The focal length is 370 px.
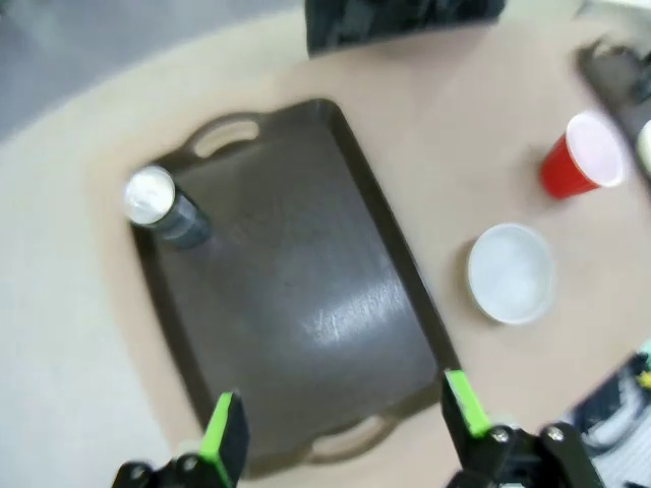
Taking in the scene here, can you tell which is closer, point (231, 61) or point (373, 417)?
point (373, 417)

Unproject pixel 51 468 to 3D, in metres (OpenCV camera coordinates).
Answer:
(-0.357, 0.291, 0.339)

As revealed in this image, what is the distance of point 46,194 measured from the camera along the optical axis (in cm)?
39.9

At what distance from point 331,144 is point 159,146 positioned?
210 millimetres

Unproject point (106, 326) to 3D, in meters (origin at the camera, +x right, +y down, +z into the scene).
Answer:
(-0.246, 0.087, 0.376)

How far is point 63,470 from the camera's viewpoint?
342mm

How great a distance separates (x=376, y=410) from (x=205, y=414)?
18.6cm

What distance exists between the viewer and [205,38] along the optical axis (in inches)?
45.97

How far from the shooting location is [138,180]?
28.5 centimetres

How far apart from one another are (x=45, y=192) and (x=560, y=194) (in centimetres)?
65.9

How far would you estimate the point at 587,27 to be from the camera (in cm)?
44.5

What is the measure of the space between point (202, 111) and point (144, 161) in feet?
0.309

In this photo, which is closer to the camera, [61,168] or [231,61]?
[61,168]

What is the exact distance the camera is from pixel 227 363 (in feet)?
1.229

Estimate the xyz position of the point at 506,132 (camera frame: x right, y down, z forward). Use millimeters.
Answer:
(238, -151, 408)

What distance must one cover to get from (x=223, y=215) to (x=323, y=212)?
111mm

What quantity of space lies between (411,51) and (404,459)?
1.653 feet

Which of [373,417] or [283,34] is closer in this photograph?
[373,417]

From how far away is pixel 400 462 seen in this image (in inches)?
14.29

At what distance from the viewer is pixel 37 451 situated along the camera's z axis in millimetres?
339

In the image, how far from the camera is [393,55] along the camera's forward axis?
0.428 m
